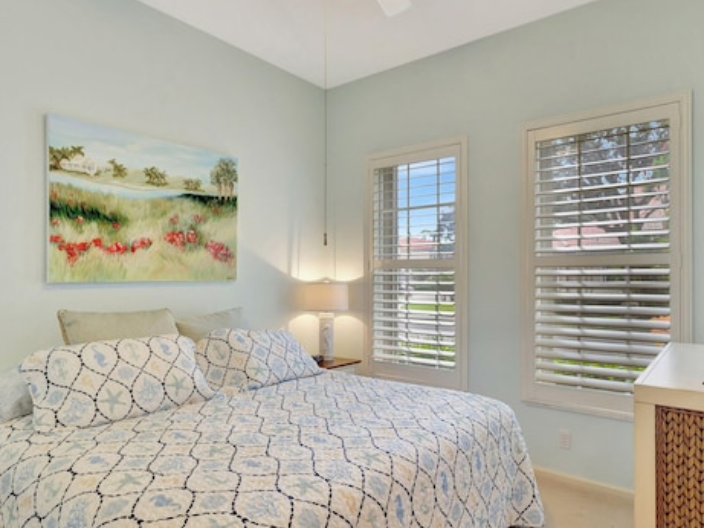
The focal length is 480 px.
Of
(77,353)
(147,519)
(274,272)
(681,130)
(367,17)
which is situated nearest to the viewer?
(147,519)

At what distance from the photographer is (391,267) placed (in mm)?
3816

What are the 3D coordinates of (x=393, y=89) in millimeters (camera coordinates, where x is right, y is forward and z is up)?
(331, 3807, 1383)

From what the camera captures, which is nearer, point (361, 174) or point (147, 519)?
point (147, 519)

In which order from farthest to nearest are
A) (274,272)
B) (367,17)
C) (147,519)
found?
(274,272) → (367,17) → (147,519)

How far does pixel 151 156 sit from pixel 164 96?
0.41 m

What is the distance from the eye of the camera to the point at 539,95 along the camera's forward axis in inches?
121

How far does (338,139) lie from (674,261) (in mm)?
2694

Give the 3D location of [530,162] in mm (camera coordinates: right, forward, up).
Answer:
(1160, 3078, 658)

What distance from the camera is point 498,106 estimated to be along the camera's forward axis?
3.24 m

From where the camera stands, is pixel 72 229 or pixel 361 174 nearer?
pixel 72 229

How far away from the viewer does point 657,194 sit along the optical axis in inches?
102

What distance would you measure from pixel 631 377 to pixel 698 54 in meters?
1.79

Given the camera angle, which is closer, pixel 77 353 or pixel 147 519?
pixel 147 519

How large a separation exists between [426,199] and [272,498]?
2.65m

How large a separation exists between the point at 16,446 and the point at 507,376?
264 cm

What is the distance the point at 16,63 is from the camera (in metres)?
2.49

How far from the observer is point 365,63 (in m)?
3.73

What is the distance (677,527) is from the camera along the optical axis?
130 cm

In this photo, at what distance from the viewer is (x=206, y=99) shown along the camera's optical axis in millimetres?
3353

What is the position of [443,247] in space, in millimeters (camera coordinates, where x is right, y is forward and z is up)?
(673, 3501, 118)

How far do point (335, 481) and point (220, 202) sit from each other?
2367 mm

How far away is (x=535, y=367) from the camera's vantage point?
303 centimetres
